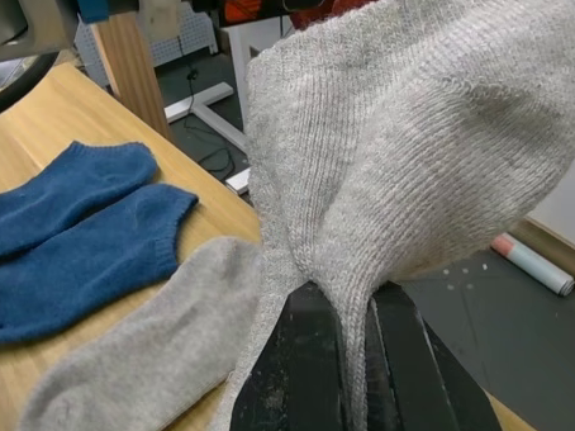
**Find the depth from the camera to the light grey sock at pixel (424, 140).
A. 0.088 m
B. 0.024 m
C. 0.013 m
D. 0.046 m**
A

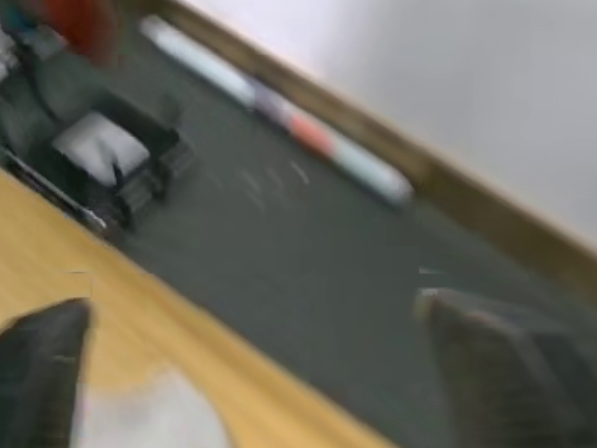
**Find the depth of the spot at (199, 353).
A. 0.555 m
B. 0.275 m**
B

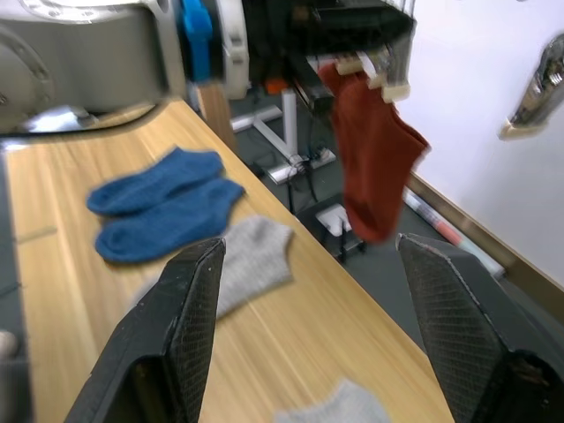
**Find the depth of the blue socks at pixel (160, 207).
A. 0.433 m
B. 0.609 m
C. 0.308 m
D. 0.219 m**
A

